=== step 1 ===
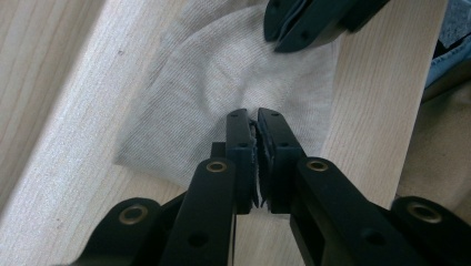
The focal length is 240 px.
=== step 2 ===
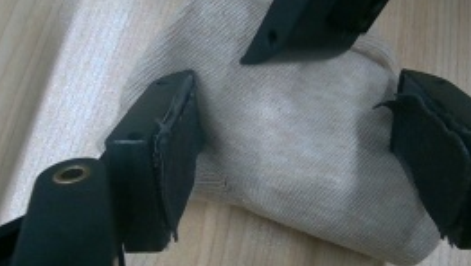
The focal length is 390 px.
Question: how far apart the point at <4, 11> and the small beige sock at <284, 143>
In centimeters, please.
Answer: 10.7 cm

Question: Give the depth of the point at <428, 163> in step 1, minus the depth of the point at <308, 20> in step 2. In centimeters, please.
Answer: 6.6 cm

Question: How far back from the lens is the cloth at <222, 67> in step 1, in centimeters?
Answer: 10.4 cm

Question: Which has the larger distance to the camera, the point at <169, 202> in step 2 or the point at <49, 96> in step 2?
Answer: The point at <49, 96> in step 2

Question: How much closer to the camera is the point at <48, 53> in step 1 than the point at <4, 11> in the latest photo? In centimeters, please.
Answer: 2.7 cm

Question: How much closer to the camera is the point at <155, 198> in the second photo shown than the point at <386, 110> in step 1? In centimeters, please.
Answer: 6.1 cm

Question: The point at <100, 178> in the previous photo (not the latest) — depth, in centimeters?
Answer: 10.9 cm

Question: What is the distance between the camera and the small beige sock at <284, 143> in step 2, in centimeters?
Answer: 10.1 cm

